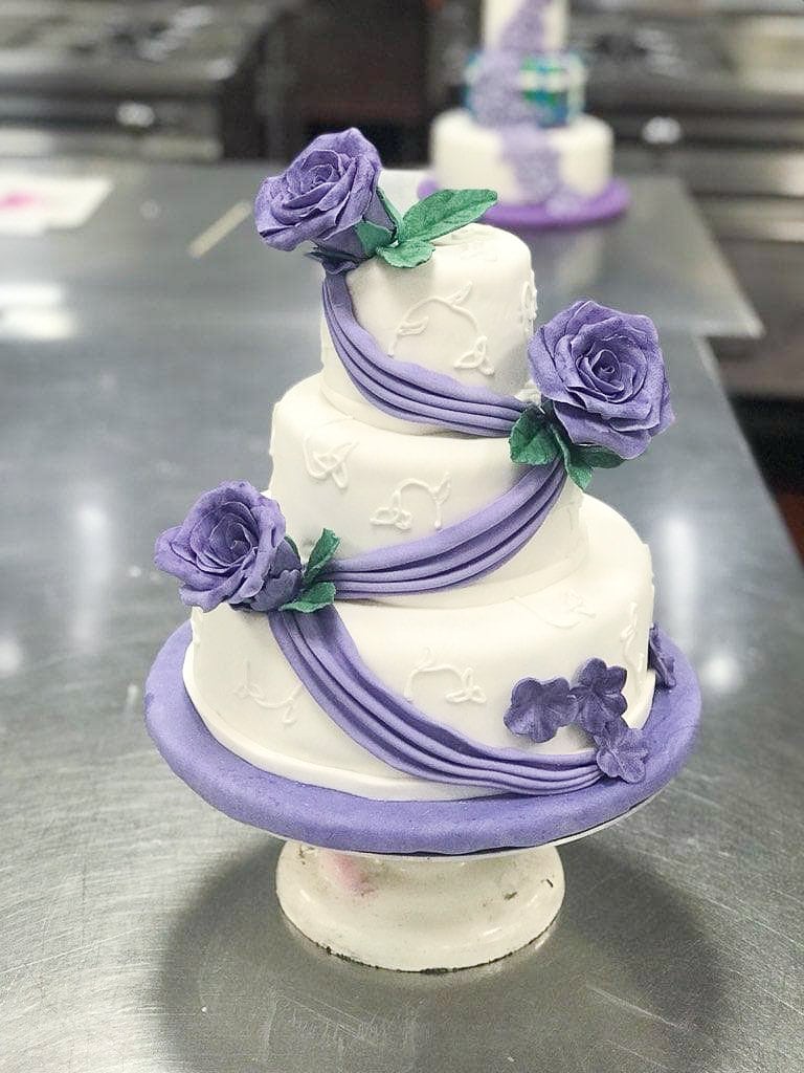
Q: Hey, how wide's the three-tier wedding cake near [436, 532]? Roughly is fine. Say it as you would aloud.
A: Twenty-five centimetres
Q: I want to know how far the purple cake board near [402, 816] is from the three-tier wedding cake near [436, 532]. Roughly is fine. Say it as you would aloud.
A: Fifteen centimetres
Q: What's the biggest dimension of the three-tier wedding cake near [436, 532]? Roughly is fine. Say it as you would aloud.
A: Thirty-nine centimetres
